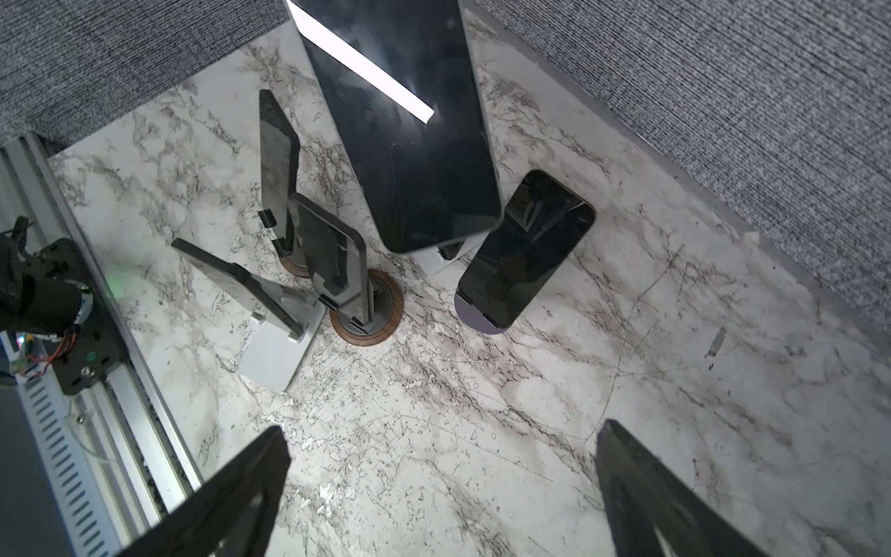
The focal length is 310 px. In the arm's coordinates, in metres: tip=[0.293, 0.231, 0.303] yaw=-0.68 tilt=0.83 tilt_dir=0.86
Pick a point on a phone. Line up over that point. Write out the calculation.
Phone: at (549, 217)
Where the gripper would land: (420, 406)
Offset right in the picture ~ 0.114 m
Offset up in the picture ~ 0.151 m
Picture right, in the arm's axes = (cos(yaw), sin(yaw)) = (cos(-0.68), sin(-0.68)) = (0.778, -0.629)
Picture up, in the arm's axes = (-sin(yaw), cos(yaw)) = (0.629, 0.778)
Move = offset right * picture right + offset up * picture up = 0.114 * (0.778, -0.629) + 0.151 * (0.629, 0.778) = (0.184, 0.046) m
Target = tip + move = (0.293, 0.231) + (0.184, 0.046) = (0.477, 0.277) m
Length of the move = sqrt(0.184**2 + 0.046**2) = 0.190 m
Lined up already (within 0.02 m)? 0.190 >= 0.02, so no
